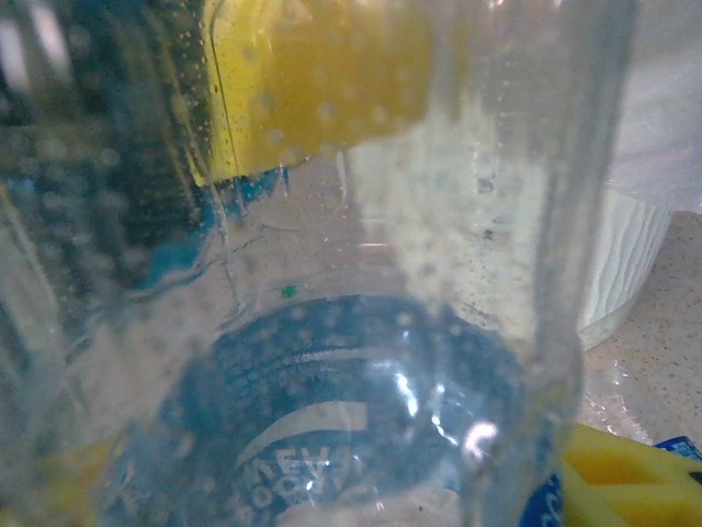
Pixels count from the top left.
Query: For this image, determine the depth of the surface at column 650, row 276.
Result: 39.3 centimeters.
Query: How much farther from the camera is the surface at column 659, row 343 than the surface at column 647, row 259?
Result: 5.2 centimeters.
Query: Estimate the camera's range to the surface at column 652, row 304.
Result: 37.6 centimeters.
